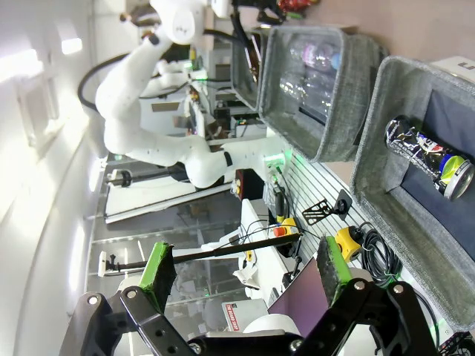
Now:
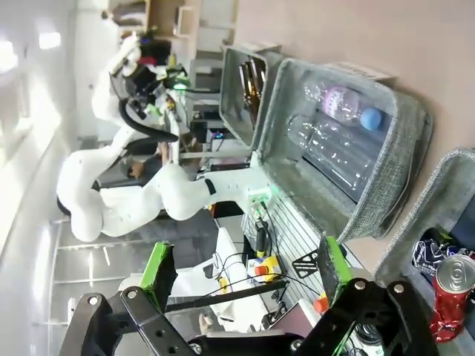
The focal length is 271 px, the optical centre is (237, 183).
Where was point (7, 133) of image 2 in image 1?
[37, 133]
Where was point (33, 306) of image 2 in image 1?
[69, 297]
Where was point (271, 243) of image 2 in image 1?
[288, 207]
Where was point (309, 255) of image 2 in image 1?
[317, 205]
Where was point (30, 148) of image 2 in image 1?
[61, 148]
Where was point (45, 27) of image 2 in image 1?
[66, 32]
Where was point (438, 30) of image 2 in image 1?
out of view
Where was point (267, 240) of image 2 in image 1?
[285, 205]
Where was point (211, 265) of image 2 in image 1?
[236, 236]
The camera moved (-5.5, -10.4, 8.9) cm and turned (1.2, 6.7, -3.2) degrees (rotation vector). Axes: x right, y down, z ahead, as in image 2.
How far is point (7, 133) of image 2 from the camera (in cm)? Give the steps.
In image 1: (37, 133)
Lens distortion: too large to triangulate
Depth by eye ≈ 205.1 cm
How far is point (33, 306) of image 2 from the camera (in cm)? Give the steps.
In image 1: (69, 297)
Lens distortion: too large to triangulate
Depth by eye ≈ 207.8 cm
